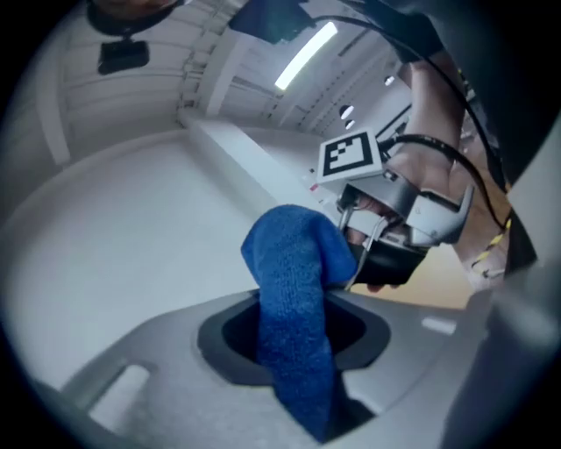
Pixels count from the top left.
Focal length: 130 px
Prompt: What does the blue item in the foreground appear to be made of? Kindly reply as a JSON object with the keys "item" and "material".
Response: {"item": "blue cloth", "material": "textured, towel-like fabric"}

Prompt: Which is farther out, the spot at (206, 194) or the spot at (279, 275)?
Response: The spot at (206, 194).

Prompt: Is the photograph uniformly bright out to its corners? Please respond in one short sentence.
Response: No, the corners are dark, as the image has a rounded, fisheye-like border.

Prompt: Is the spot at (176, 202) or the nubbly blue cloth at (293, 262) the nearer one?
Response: The nubbly blue cloth at (293, 262).

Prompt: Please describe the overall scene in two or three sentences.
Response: The view looks upward in an indoor space with white walls and a pale ceiling fitted with a bright, elongated light. In the foreground, a blue cloth hangs over a grey surface with a dark opening. To the right, a person's arm is alongside a metallic and black device bearing a square black-and-white marker.

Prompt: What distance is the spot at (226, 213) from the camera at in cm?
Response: 105.8cm.

